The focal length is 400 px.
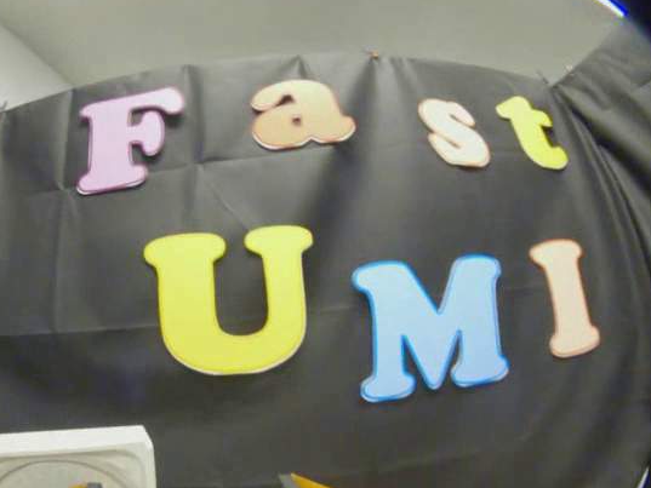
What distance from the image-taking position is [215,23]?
1716mm

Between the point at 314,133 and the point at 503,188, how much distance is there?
1.708ft

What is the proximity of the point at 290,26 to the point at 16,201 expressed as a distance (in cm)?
172.3

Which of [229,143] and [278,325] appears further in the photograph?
[229,143]

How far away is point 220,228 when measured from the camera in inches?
32.79

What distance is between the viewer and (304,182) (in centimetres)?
89.4

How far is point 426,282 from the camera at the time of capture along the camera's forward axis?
33.52 inches

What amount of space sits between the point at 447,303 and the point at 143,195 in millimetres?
749

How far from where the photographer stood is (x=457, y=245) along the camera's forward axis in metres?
0.891

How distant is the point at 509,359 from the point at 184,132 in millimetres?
1004

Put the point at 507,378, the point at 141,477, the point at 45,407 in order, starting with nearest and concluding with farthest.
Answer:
the point at 141,477 < the point at 45,407 < the point at 507,378

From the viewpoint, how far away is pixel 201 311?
0.759m

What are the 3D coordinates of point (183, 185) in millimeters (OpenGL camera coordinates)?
(-321, 162, -857)

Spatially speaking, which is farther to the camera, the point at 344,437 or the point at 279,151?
the point at 279,151

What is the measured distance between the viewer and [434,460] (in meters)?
0.730

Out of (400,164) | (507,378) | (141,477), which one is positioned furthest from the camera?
(400,164)

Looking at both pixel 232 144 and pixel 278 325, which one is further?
pixel 232 144

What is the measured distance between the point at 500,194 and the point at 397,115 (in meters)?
0.343

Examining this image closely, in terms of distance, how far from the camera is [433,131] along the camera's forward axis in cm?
98.5

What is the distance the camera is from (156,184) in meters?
0.851

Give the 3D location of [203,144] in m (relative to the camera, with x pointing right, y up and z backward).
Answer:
(-0.283, 0.288, -0.905)

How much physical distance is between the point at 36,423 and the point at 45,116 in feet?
3.288

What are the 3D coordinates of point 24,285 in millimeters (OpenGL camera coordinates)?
(-704, -89, -712)
